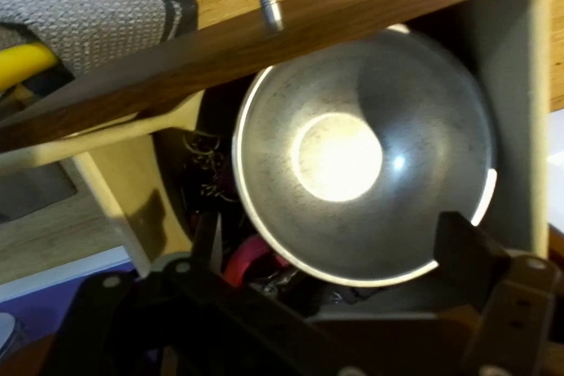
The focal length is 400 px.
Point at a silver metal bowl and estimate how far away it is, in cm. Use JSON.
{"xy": [363, 154], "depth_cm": 36.1}
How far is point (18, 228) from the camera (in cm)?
132.5
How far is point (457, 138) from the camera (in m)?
0.307
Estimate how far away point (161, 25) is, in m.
1.038
